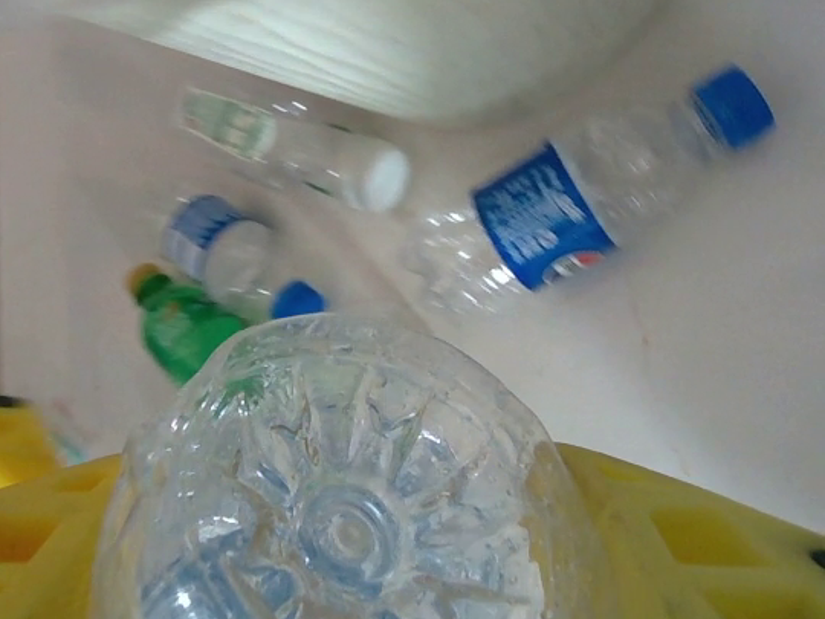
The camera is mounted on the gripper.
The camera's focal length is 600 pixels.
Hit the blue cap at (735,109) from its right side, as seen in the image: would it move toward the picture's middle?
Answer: Yes
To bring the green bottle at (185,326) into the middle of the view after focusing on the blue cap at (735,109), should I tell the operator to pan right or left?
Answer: Left
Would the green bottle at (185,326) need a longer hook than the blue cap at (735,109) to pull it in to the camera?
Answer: Yes
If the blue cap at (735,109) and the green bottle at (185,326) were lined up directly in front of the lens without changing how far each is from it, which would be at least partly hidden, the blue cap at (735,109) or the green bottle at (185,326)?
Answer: The green bottle
